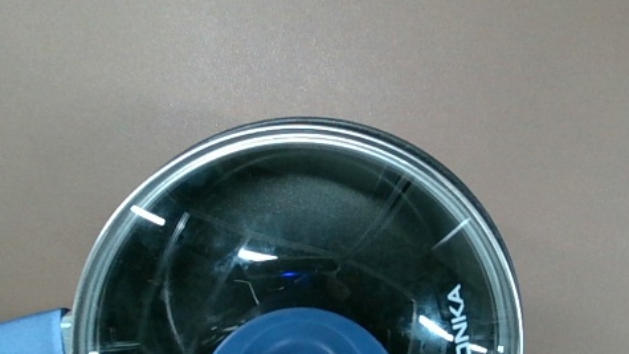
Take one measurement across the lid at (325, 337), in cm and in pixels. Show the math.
Real span ≈ 16.4 cm
Endpoints: (73, 334), (521, 340)
Apparent span = √((521 - 73)² + (340 - 334)²) = 448 px
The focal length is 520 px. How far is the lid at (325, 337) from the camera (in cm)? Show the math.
Distance = focal length · real span / apparent span = 520 · 16.4 / 448 = 19.0 cm
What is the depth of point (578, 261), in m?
0.282
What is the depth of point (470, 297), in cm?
18.2
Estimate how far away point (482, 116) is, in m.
0.269
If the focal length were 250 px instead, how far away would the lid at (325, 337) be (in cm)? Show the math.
Distance = focal length · real span / apparent span = 250 · 16.4 / 448 = 9.2 cm
